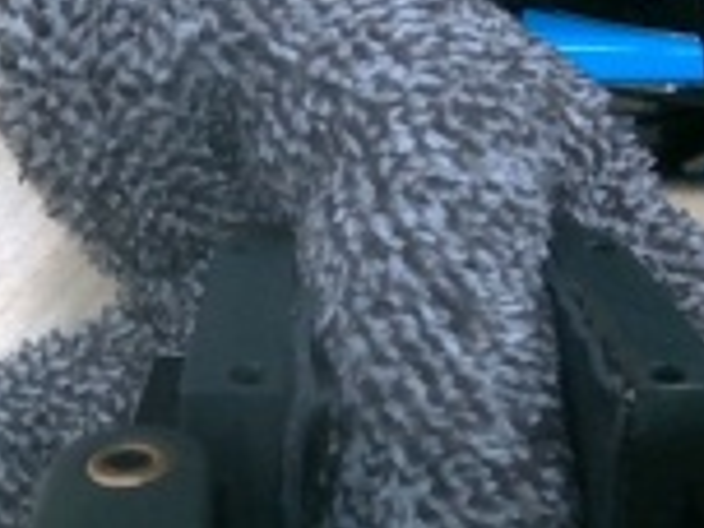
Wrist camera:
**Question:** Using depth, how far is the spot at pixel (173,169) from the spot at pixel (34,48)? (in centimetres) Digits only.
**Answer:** 1.5

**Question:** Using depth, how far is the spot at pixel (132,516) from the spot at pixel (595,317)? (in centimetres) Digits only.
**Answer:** 3.5

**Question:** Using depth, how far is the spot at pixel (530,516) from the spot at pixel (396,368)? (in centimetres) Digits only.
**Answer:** 1.4

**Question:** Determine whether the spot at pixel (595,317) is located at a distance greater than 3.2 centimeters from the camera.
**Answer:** Yes

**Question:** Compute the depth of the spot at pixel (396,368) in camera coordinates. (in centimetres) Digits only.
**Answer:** 7.3

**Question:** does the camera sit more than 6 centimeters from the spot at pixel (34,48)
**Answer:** Yes

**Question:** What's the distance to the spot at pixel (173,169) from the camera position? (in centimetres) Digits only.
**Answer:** 8.8

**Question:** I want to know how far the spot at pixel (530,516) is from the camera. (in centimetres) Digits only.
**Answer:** 6.9

